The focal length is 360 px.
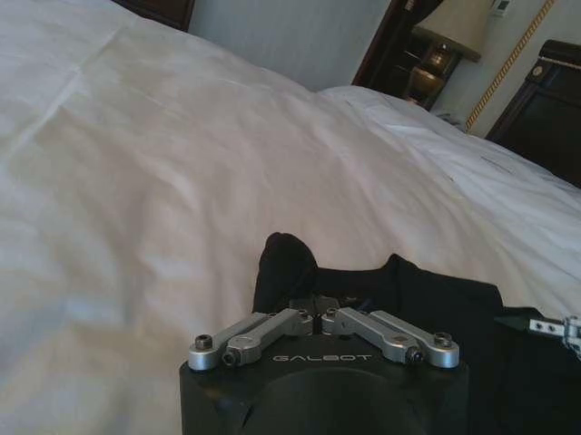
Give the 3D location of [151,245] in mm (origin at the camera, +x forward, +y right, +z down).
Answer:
(243, -96, 15)

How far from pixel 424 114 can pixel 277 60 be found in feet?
6.913

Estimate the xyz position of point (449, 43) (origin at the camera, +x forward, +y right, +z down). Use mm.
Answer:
(1978, 874, -1000)

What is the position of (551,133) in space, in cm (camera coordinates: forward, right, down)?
(167.9, 122.3, -42.1)

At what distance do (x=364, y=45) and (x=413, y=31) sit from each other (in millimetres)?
1233

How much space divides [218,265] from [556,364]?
0.307 meters

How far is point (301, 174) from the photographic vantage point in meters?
0.467

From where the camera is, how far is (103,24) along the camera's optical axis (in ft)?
2.201

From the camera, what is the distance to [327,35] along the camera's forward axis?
10.233 feet

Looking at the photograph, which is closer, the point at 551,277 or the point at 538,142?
the point at 551,277

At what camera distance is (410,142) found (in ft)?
3.286

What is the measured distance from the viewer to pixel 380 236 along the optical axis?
16.50 inches

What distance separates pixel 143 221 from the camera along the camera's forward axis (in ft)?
0.841

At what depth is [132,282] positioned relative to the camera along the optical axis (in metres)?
0.211

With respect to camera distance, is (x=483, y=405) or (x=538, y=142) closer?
(x=483, y=405)

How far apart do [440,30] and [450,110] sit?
0.514m

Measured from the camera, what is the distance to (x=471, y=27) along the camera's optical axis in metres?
1.915

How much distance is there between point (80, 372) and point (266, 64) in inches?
128.17

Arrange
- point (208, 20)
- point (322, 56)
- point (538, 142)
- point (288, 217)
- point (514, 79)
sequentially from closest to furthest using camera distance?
point (288, 217)
point (538, 142)
point (514, 79)
point (208, 20)
point (322, 56)

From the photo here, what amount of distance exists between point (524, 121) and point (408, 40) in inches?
69.08

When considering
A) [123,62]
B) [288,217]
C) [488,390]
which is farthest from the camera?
[123,62]

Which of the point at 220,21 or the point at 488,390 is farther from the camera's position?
the point at 220,21

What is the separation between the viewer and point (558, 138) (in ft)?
5.407
